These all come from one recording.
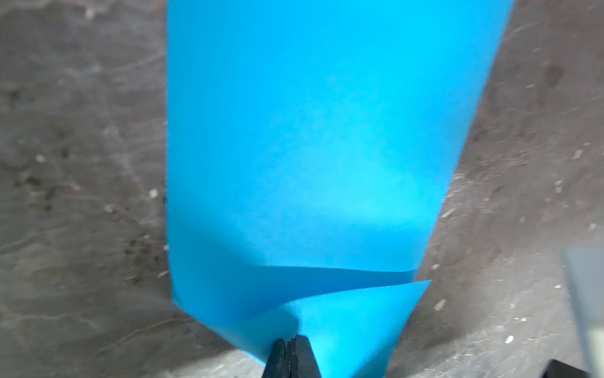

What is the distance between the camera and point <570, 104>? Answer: 5.7 in
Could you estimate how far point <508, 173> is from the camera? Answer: 5.5 in
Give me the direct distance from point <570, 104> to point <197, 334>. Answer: 7.6 in
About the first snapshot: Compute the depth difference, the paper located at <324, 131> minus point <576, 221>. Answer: -4.5 in
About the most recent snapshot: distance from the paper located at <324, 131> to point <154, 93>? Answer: 1.8 in
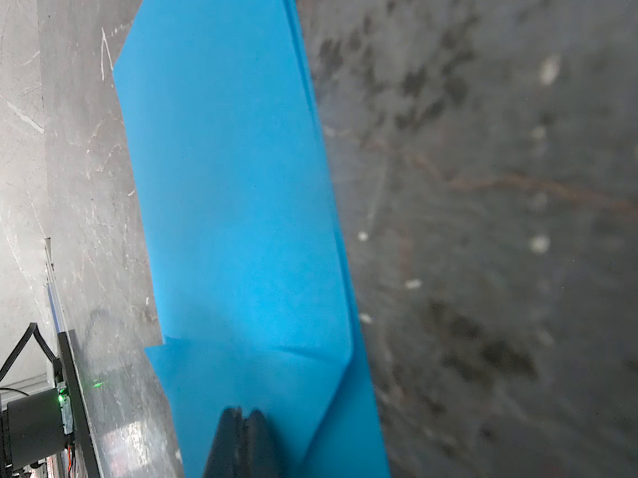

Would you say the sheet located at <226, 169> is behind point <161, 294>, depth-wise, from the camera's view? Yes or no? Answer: no
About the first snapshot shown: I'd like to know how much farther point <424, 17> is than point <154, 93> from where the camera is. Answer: 0.9 in
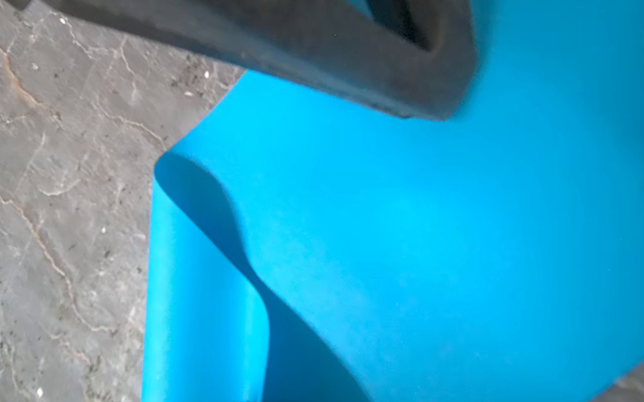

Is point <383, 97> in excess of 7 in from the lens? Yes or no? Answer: no
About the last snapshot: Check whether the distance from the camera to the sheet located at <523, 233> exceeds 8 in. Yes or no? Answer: no
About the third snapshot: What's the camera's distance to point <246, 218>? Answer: 4.1 in
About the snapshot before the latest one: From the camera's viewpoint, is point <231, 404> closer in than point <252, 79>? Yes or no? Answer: no
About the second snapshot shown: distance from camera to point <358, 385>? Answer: 2.7 in
